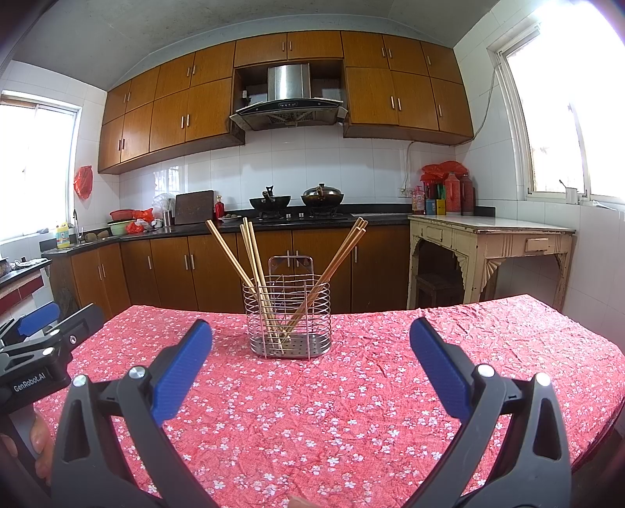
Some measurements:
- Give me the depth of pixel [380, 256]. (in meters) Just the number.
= 1.496
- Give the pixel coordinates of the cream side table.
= [488, 250]
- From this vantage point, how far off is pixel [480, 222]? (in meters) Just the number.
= 0.795
